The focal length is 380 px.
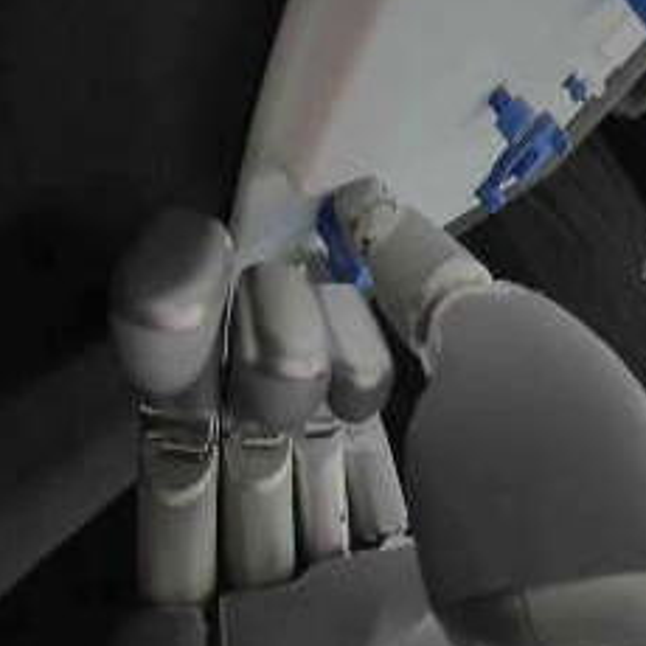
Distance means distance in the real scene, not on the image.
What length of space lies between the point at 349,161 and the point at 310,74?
23mm

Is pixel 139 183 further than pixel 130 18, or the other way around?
pixel 139 183

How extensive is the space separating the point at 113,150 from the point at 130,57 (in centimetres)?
1.5

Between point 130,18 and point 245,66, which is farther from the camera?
point 245,66

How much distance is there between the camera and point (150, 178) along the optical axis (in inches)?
2.75

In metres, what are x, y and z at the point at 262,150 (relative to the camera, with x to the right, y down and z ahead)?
(-0.013, -0.028, 0.077)

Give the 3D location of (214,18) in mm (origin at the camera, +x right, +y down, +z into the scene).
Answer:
(-19, -38, 53)

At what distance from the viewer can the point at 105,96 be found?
50 millimetres

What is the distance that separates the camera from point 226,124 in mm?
74

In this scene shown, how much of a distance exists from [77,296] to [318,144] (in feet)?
0.19

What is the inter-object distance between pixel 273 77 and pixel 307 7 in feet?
0.05

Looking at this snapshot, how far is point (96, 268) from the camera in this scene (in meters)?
0.08

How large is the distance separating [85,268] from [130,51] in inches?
1.57

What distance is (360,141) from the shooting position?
0.08 m

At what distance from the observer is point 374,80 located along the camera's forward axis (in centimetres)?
6.1

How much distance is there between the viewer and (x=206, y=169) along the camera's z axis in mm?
80

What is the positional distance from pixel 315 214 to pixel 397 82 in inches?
2.20

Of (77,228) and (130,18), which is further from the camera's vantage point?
(77,228)

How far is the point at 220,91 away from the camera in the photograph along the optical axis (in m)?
0.07

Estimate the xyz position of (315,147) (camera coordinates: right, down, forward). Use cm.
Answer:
(-0.2, -2.6, 6.8)

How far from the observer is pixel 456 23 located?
0.196 ft
